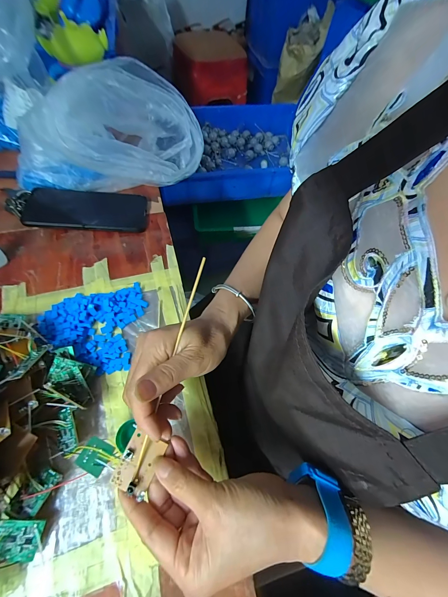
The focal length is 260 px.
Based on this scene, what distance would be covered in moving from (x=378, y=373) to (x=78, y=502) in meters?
0.294

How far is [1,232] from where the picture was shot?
40.9cm

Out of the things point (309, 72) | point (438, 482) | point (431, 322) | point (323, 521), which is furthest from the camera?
point (309, 72)

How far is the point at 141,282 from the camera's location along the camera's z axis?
1.204 ft

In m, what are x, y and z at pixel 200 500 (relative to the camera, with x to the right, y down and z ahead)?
(-0.016, 0.139, 0.177)

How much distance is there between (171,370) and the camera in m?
0.198

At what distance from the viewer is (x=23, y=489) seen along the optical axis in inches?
9.54

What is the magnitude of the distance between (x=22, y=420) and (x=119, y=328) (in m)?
0.129

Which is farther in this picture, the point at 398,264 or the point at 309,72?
the point at 309,72

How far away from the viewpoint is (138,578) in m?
0.226

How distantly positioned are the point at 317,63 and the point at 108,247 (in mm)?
1905

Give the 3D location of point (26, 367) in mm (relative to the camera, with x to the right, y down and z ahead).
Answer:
(-197, 69, 257)

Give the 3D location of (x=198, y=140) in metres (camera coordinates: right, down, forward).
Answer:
(-0.048, -0.292, 0.476)

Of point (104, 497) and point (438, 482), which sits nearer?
point (438, 482)

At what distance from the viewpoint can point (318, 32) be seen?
62.37 inches

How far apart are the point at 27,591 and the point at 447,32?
1.657 feet

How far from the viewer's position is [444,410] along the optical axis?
0.151 metres

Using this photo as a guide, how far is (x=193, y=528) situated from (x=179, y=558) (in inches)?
0.78

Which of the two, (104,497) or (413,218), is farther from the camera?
(104,497)

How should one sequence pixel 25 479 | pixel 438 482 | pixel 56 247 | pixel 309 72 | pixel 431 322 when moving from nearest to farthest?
pixel 438 482 < pixel 431 322 < pixel 25 479 < pixel 56 247 < pixel 309 72

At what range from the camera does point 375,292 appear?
7.18 inches

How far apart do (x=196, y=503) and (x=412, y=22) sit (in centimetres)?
34.0

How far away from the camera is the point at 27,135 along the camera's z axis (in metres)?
0.390
